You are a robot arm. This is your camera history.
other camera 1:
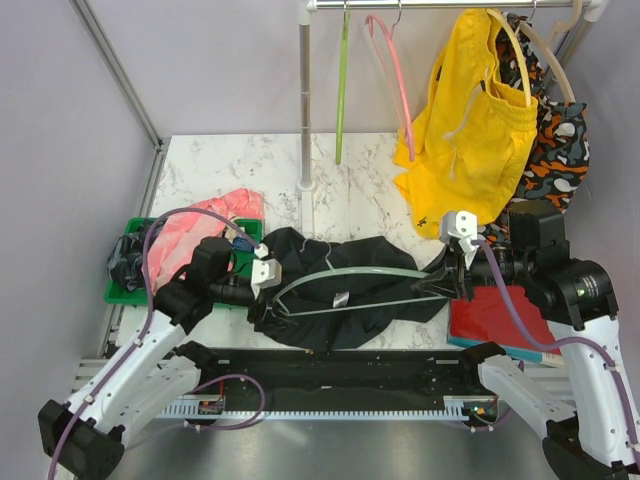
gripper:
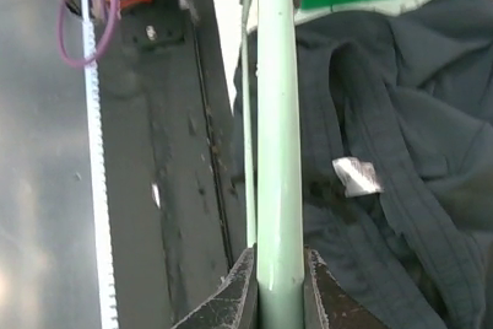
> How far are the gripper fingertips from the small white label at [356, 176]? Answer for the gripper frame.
30.7 cm
